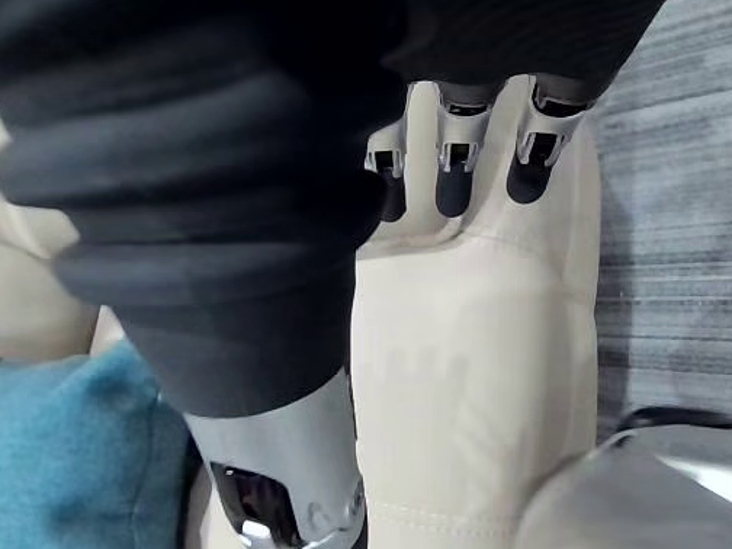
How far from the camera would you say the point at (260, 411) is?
About 6.9 centimeters from the camera.
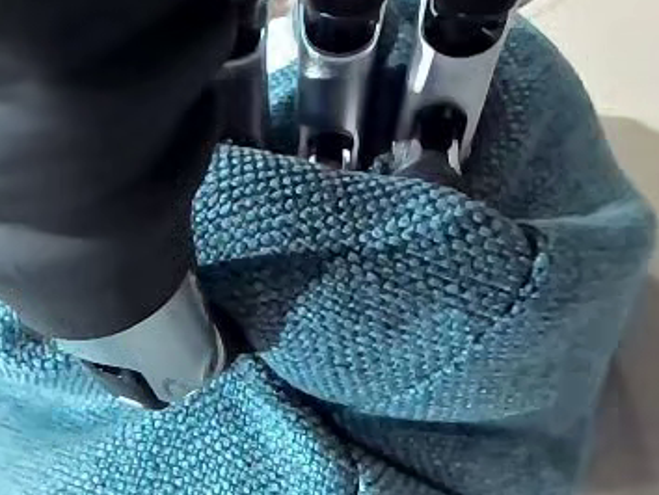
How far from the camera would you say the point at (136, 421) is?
About 10.4 centimeters from the camera.
